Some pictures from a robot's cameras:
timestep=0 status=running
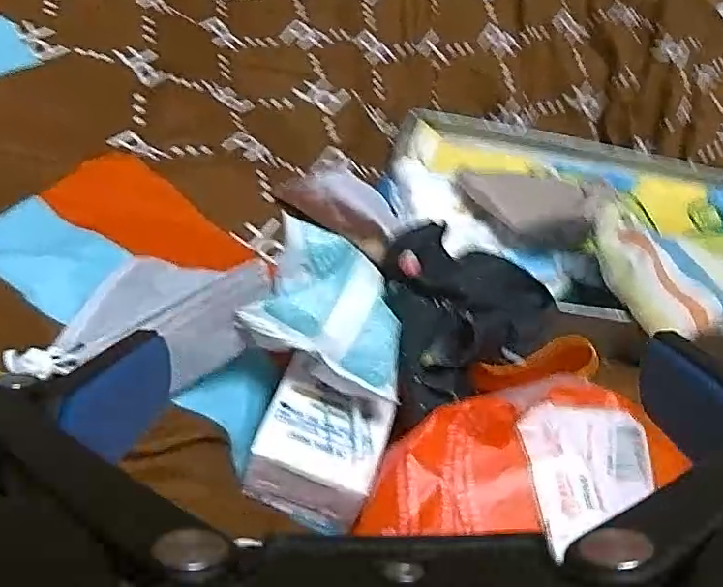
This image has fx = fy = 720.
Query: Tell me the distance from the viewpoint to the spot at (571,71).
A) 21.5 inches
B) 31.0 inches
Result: B
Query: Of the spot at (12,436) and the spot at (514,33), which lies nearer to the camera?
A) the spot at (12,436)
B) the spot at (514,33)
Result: A
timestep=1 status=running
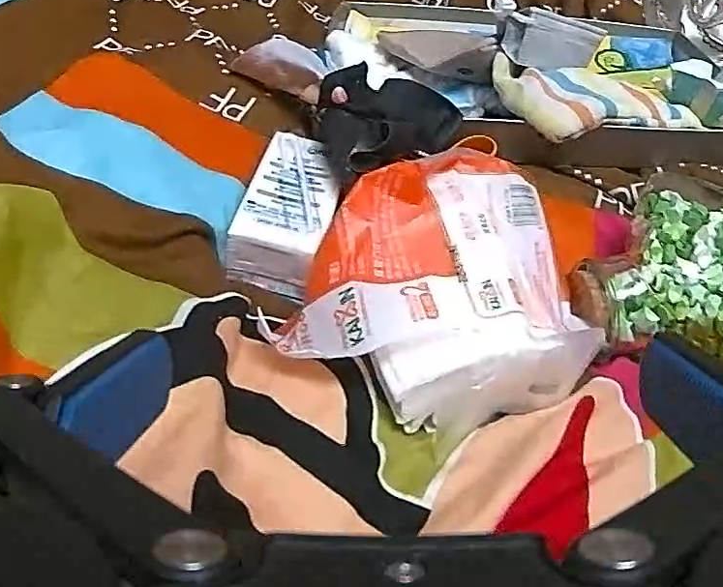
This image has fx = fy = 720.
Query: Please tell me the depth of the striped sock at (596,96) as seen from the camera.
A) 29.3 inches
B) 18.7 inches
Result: B
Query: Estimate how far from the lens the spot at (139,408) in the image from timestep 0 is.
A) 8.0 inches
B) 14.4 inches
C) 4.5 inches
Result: C
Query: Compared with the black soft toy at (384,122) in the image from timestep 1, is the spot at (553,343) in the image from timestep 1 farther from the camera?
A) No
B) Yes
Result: A
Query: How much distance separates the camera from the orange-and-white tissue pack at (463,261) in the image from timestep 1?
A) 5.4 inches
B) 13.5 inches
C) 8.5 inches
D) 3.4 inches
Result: B
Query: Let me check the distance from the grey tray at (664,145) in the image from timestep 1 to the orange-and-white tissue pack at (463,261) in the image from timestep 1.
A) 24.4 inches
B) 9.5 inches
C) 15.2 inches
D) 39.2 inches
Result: B
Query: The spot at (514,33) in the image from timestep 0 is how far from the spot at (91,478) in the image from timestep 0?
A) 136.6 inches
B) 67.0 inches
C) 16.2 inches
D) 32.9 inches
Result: D
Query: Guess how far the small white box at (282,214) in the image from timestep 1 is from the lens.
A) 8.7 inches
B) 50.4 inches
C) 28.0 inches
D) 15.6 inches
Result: D
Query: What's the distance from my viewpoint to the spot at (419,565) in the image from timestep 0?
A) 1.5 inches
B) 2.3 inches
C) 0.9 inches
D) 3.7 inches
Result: B
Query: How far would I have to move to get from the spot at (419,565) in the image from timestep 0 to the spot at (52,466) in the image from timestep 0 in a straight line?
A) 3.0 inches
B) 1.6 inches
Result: B
